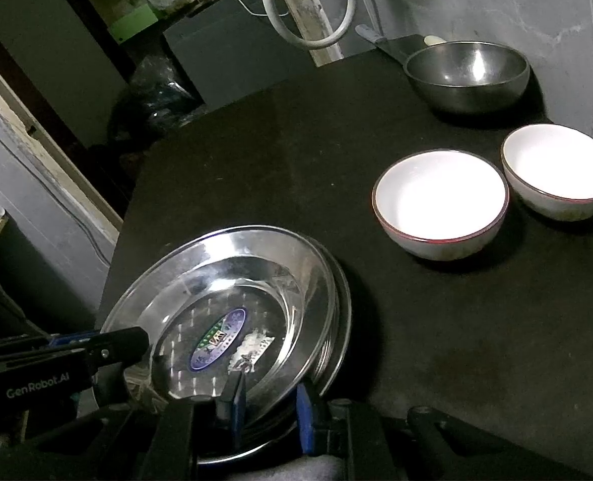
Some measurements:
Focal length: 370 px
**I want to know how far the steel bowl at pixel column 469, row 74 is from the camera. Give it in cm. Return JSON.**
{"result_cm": 32.2}

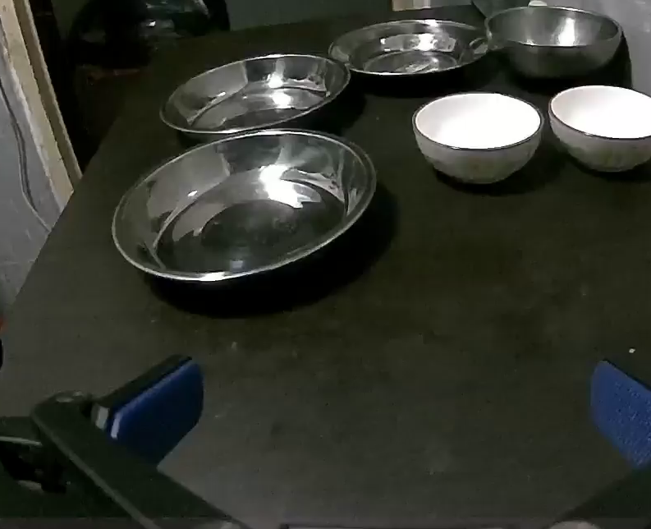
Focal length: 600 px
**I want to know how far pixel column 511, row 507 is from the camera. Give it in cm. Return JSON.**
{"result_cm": 21.6}

